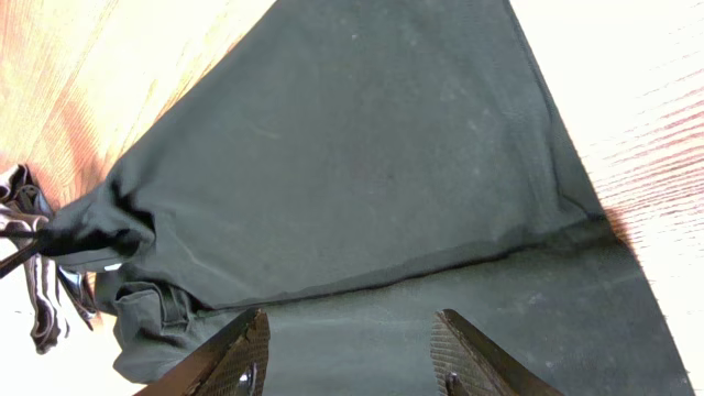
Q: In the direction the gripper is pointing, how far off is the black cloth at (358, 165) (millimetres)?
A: Approx. 167 millimetres.
